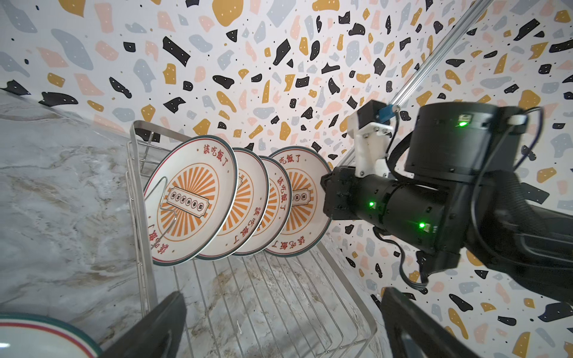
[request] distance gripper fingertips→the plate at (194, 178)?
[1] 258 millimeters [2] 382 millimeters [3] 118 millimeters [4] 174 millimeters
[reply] [1]
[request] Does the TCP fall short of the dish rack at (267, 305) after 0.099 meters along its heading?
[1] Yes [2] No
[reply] [1]
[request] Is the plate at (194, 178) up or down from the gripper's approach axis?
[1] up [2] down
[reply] [2]
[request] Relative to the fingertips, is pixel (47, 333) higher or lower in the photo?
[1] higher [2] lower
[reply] [2]
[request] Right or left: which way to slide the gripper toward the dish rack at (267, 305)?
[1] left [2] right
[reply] [1]
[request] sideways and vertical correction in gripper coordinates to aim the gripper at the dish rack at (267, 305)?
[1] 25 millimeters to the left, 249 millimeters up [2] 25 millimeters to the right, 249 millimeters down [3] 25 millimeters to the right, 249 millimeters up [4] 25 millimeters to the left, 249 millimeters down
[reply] [4]
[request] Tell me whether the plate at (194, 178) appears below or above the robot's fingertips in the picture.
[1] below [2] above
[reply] [2]
